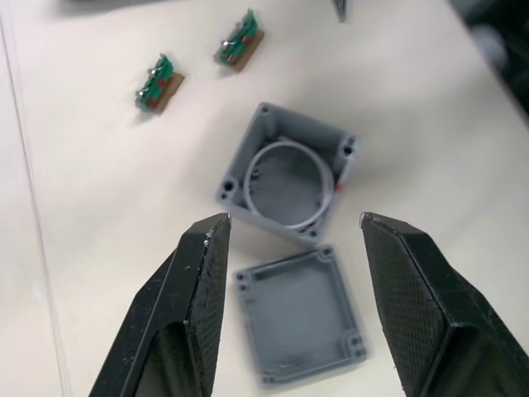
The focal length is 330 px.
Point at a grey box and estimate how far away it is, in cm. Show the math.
Position in the image: (287, 194)
Edge pixels: (237, 151), (337, 193)
Apparent size = √((337 − 237)² + (193 − 151)²) = 108 px
Actual size ≈ 7.3 cm
Depth = focal length × actual size ÷ apparent size = 330 × 7.3 ÷ 108 = 22.3 cm
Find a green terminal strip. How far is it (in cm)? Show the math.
Position in the image: (147, 97)
Edge pixels: (140, 109), (167, 59)
Apparent size = √((167 − 140)² + (109 − 59)²) = 57 px
Actual size ≈ 4.8 cm
Depth = focal length × actual size ÷ apparent size = 330 × 4.8 ÷ 57 = 27.8 cm
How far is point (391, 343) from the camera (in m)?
0.080
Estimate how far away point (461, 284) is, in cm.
6.2
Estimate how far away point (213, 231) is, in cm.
8.0
